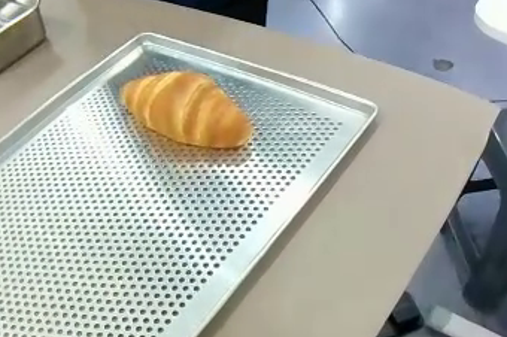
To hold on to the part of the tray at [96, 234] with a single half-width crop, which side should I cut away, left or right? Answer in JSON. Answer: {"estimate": "right"}
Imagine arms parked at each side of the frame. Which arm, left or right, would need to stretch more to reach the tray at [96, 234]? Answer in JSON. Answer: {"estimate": "right"}
